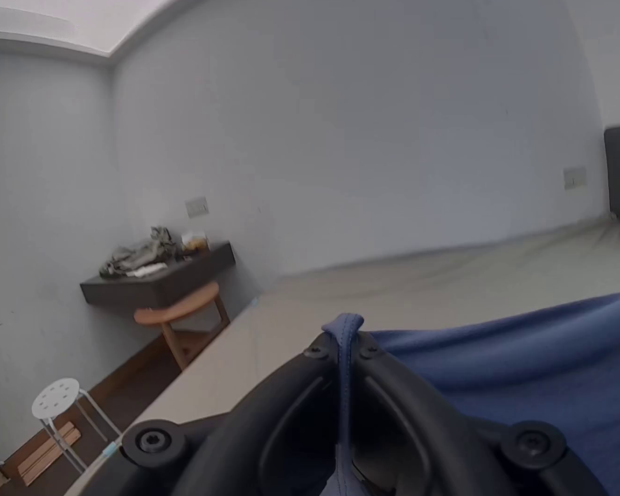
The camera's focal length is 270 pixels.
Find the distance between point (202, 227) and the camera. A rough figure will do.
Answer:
1.6 metres
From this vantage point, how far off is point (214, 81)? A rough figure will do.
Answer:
1.3 metres
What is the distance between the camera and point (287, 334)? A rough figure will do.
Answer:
0.9 metres
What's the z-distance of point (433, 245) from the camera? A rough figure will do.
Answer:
1.2 metres
